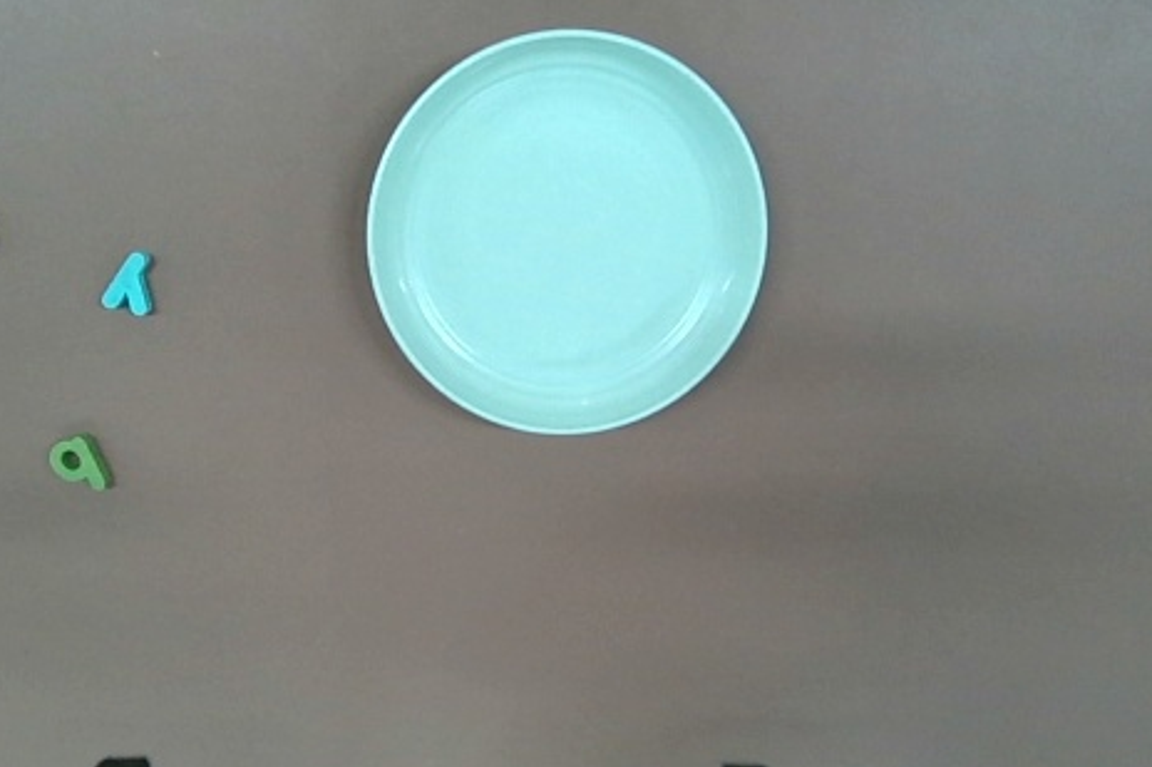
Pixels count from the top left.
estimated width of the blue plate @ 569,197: 197mm
